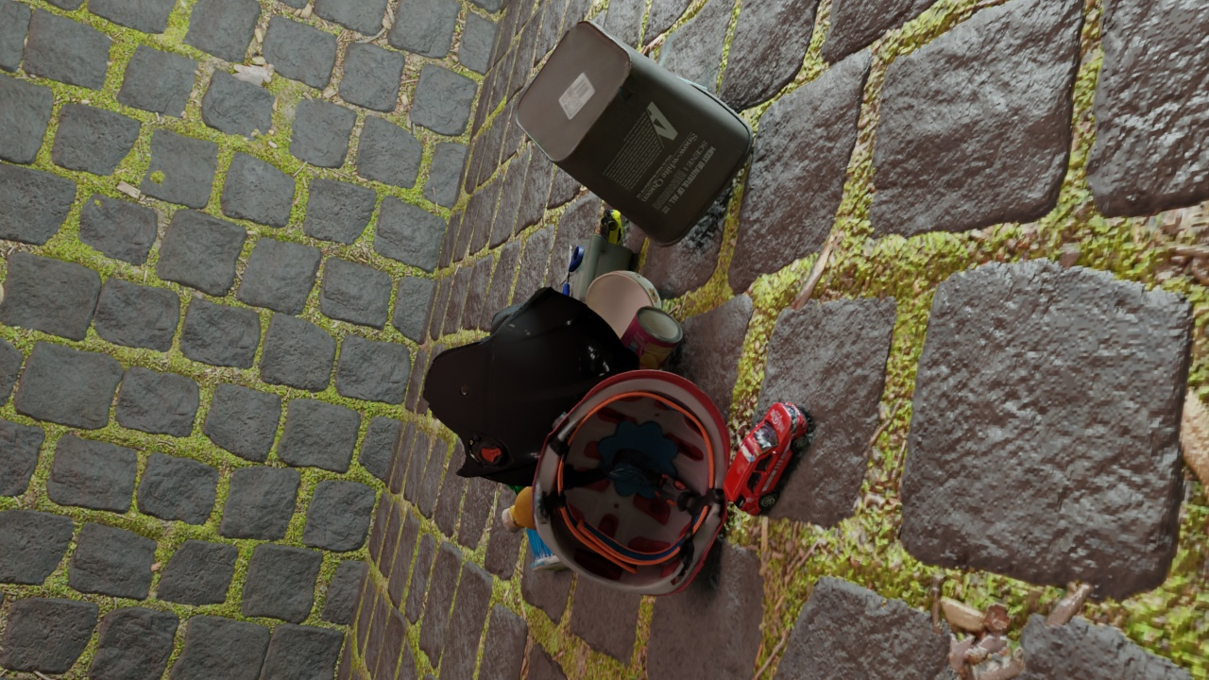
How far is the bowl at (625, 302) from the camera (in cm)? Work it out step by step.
Edges: (597, 314), (645, 277)
Real size ~ 8.5 cm
Size in pixels = sqrt((645 - 597)**2 + (314 - 277)**2) = 61 px
Focal length ~ 870 px
Depth = focal length * real size / size in pixels = 870 * 8.5 / 61 = 121.2 cm
